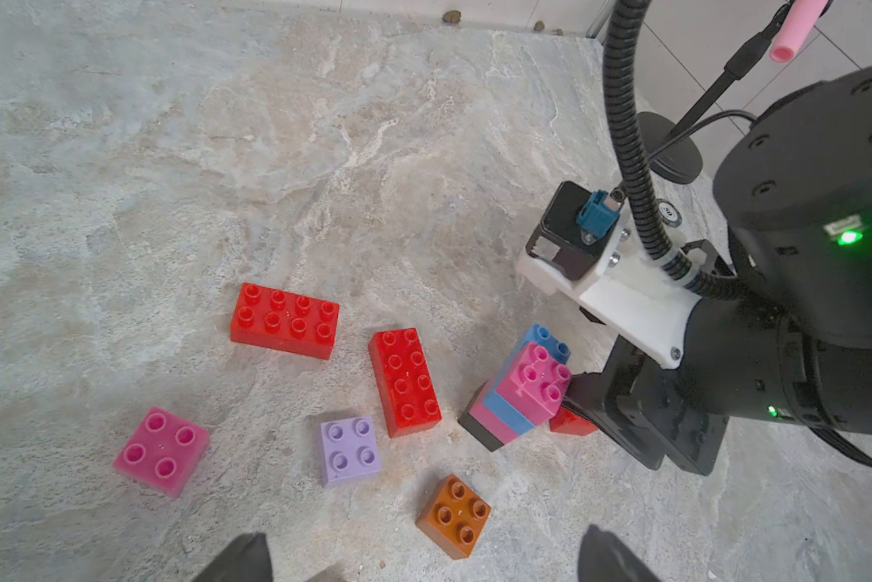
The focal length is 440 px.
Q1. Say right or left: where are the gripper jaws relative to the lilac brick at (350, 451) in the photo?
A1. right

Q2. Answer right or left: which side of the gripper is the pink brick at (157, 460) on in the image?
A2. left

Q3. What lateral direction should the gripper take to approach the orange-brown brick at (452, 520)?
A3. right

